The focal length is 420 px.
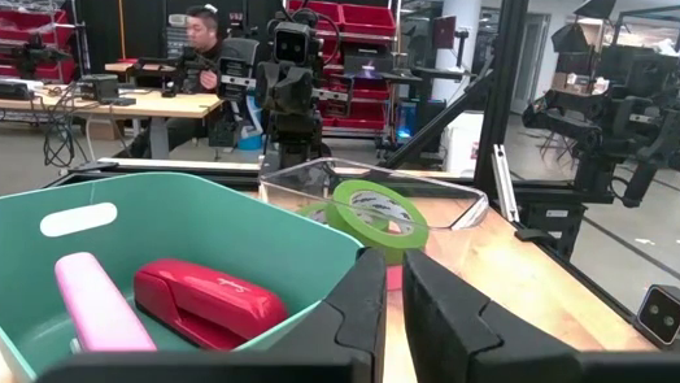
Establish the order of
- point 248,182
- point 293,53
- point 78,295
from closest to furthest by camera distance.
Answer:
point 78,295
point 293,53
point 248,182

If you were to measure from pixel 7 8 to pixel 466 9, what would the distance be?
15.995ft

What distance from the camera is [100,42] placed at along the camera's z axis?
486.0cm

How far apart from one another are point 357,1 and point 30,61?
10.406 ft

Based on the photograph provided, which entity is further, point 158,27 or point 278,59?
point 158,27

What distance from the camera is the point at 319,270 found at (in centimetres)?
32.8

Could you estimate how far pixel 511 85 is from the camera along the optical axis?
725 mm

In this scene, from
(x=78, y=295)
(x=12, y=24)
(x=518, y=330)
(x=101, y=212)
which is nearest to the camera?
(x=518, y=330)

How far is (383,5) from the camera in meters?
4.583

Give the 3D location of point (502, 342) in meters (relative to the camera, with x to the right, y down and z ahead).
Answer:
(0.024, 0.022, 0.059)

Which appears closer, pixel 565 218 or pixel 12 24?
pixel 565 218

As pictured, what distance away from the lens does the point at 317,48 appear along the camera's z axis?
0.604 m

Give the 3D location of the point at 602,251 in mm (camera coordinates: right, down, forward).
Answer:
(1711, 388, 2640)

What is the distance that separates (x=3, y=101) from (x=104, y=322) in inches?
84.93

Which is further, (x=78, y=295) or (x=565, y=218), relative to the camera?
(x=565, y=218)

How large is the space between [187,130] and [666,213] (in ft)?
12.490

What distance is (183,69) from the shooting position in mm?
2678

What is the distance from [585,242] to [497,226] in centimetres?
254.5

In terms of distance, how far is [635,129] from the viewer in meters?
0.753

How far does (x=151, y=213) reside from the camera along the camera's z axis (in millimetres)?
418

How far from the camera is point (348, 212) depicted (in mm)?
454

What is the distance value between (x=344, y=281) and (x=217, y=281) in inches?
11.12

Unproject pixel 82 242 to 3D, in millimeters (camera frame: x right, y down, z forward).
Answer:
(-230, 45, 382)
